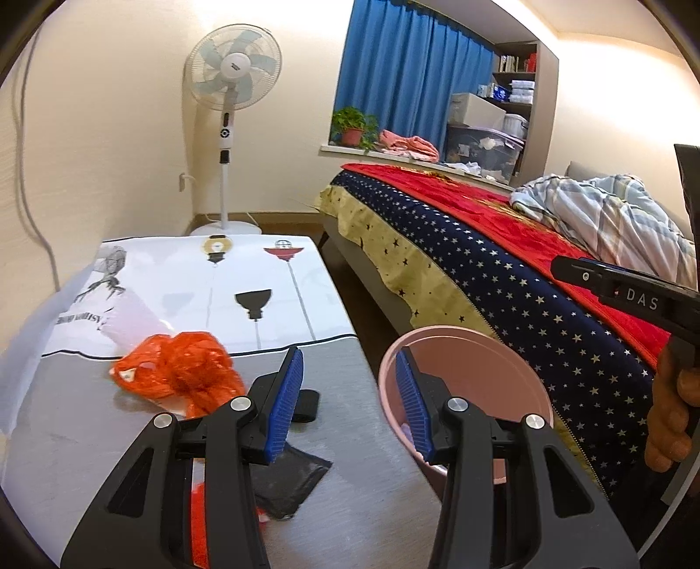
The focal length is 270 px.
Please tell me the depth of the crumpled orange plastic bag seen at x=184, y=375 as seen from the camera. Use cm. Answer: The depth of the crumpled orange plastic bag seen at x=184, y=375 is 18.8 cm.
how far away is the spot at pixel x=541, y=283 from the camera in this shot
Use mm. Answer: Measured from the camera, the spot at pixel x=541, y=283 is 320 mm away.
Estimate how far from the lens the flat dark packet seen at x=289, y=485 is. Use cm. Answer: The distance between the lens and the flat dark packet seen at x=289, y=485 is 16.6 cm.
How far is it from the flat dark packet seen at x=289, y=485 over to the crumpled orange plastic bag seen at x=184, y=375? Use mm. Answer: The distance from the flat dark packet seen at x=289, y=485 to the crumpled orange plastic bag seen at x=184, y=375 is 125 mm.
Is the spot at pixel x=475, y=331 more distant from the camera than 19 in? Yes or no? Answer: no
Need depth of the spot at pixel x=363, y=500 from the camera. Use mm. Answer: The distance between the lens and the spot at pixel x=363, y=500 is 164 mm.
